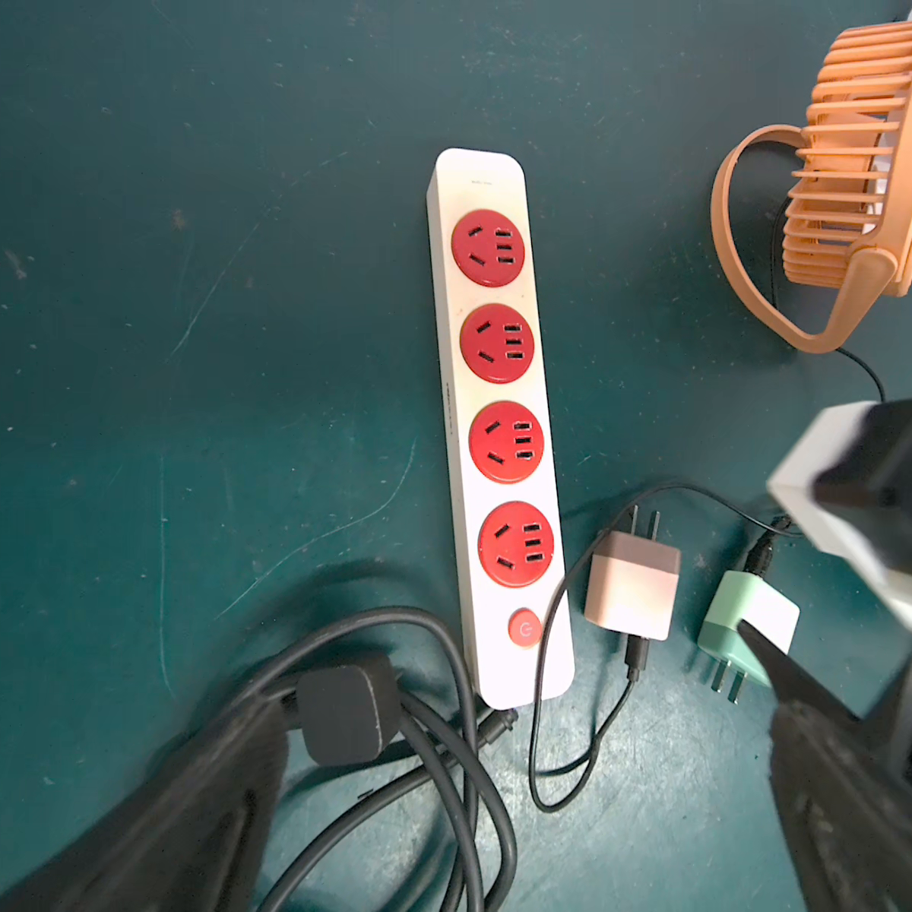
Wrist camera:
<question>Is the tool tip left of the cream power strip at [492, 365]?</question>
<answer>No.</answer>
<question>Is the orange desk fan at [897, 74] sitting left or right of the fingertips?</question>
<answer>Right.</answer>
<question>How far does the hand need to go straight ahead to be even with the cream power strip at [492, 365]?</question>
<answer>16.5 centimeters.</answer>
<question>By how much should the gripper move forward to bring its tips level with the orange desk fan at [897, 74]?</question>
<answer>22.1 centimeters.</answer>
